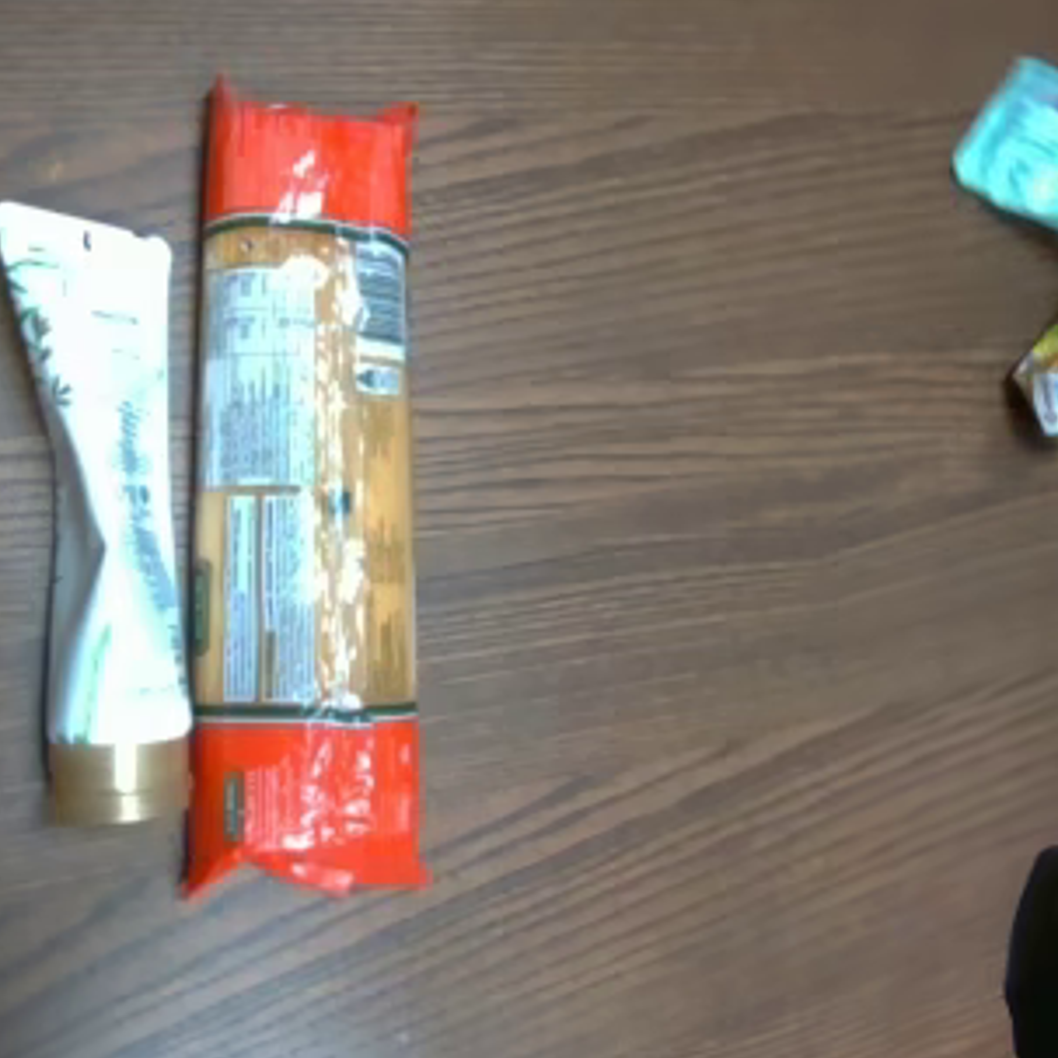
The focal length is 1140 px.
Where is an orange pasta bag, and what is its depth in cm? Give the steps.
Position in the image: (302, 570)
Edge pixels: (307, 113), (307, 885)
Size in the image = 885 - 113 = 772 px
True size: about 28.5 cm
Depth = focal length * true size / size in the image = 1140 * 28.5 / 772 = 42.1 cm
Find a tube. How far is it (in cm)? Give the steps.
Position in the image: (85, 267)
Edge pixels: (78, 221), (138, 818)
Size in the image = sqrt((138 - 78)^2 + (818 - 221)^2) = 600 px
True size: about 20.8 cm
Depth = focal length * true size / size in the image = 1140 * 20.8 / 600 = 39.5 cm
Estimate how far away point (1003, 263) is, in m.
0.570
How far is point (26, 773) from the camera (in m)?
0.405
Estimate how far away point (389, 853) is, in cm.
41.5
